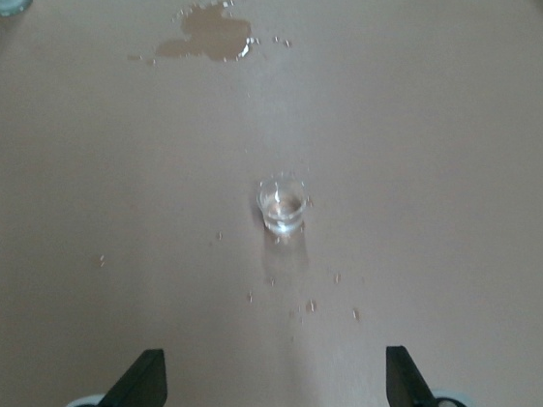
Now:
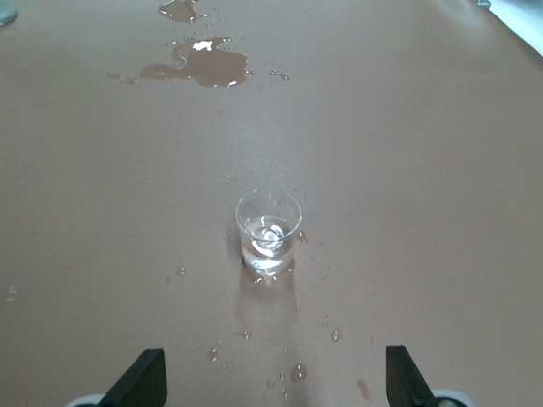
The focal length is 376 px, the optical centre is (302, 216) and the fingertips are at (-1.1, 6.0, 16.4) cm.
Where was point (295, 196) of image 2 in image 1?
[302, 166]
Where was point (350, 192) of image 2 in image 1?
[349, 160]
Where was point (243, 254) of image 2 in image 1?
[264, 222]
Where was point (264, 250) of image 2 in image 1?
[280, 219]
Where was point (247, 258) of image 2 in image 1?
[267, 225]
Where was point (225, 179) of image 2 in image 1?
[243, 154]
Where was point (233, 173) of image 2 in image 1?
[250, 148]
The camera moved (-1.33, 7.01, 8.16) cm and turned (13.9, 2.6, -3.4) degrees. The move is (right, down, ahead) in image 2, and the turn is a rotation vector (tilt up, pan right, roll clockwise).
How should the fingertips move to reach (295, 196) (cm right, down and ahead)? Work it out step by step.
In image 1: (302, 166)
Lens distortion: small
With the camera's turn undone = (302, 166) rotated by (-13.9, -2.6, 3.4) degrees = (285, 257)
Parallax in y = 257 − 196 = 61 px
Pixels from centre = 257 − 216 = 41 px
Depth = (focal length × move down − pixels from centre × move ahead) / parallax = (376 × 7.01 − 41 × 8.16) / 61 = (2635.76 − 334.56) / 61 = 2301.2 / 61 = 37.7 cm
Right of the camera = (x − centre x) × depth / focal length = (295 − 302) × 37.7 / 376 = -0.7 cm
Down from the camera = (y − centre y) × depth / focal length = (196 − 216) × 37.7 / 376 = -2.0 cm
From the fingertips = (right, down, depth) − fingertips = (-0.7, -2.0, 37.7) − (-1.1, 6.0, 16.4) = (0.4, -8.0, 21.3) cm
Between the fingers? no
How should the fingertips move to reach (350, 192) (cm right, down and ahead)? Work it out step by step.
In image 1: (349, 160)
Lens distortion: small
With the camera's turn undone = (349, 160) rotated by (-13.9, -2.6, 3.4) degrees = (332, 254)
Parallax in y = 254 − 192 = 62 px
Pixels from centre = 254 − 216 = 38 px
Depth = (focal length × move down − pixels from centre × move ahead) / parallax = (376 × 7.01 − 38 × 8.16) / 62 = (2635.76 − 310.08) / 62 = 2325.68 / 62 = 37.5 cm
Right of the camera = (x − centre x) × depth / focal length = (350 − 302) × 37.5 / 376 = 4.8 cm
Down from the camera = (y − centre y) × depth / focal length = (192 − 216) × 37.5 / 376 = -2.4 cm
From the fingertips = (right, down, depth) − fingertips = (4.8, -2.4, 37.5) − (-1.1, 6.0, 16.4) = (5.9, -8.4, 21.1) cm
Between the fingers? no
